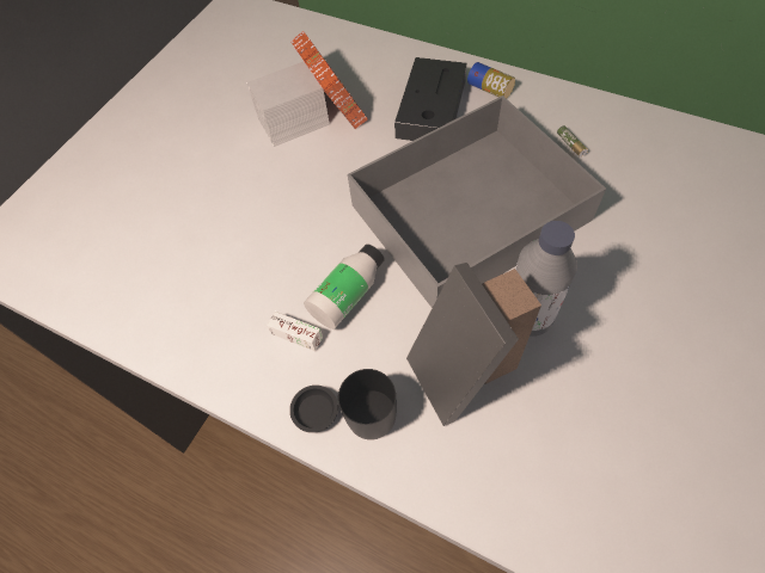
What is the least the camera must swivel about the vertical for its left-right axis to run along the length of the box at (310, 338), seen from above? Roughly 24°.
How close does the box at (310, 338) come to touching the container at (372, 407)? Roughly 7.1 centimetres.
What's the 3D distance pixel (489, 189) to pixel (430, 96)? Roughly 16.7 centimetres.
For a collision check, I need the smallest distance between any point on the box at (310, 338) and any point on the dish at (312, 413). Roughly 4.5 centimetres.
